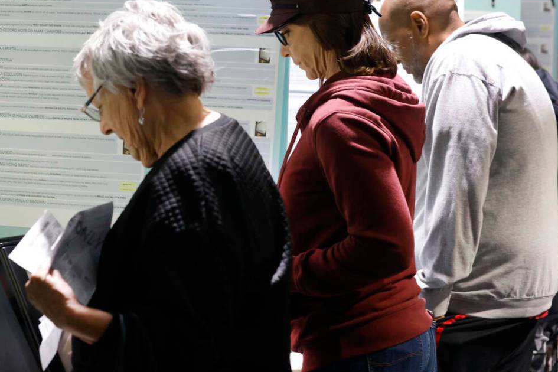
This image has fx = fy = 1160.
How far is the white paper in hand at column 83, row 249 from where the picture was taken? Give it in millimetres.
The white paper in hand at column 83, row 249 sits about 2164 mm away.
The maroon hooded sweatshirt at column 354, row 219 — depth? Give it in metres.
2.375 m from the camera.
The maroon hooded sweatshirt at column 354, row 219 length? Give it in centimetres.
I'd put the maroon hooded sweatshirt at column 354, row 219 at 59.6 cm.
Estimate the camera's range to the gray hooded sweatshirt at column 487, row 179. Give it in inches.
The camera is 109.7 in from the gray hooded sweatshirt at column 487, row 179.
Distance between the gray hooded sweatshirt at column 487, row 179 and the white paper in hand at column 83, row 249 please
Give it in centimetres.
I'd say 105.0 cm.
